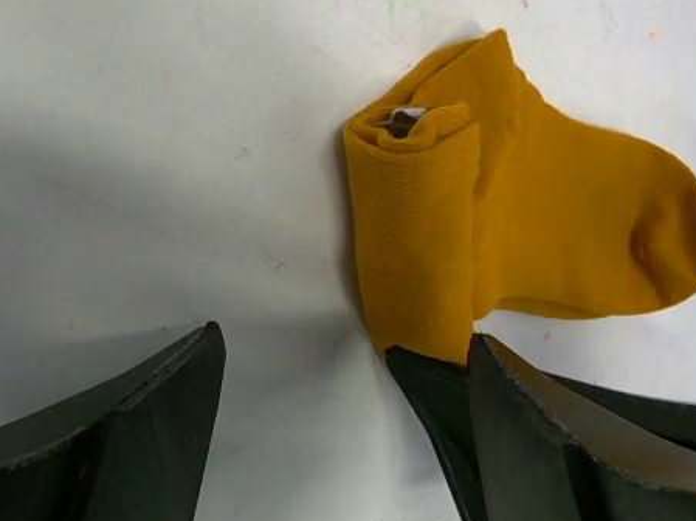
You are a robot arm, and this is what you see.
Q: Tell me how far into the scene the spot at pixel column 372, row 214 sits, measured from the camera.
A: Around 16.5 centimeters.
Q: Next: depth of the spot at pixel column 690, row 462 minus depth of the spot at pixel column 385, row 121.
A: Around -9.5 centimeters.
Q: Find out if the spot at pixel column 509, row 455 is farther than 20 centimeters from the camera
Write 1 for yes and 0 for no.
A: 0
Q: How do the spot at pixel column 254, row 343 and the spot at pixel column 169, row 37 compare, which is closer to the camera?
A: The spot at pixel column 169, row 37.
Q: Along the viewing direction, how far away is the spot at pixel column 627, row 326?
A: Around 34.0 centimeters.
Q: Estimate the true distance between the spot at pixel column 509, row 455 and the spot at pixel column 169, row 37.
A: Around 11.2 centimeters.
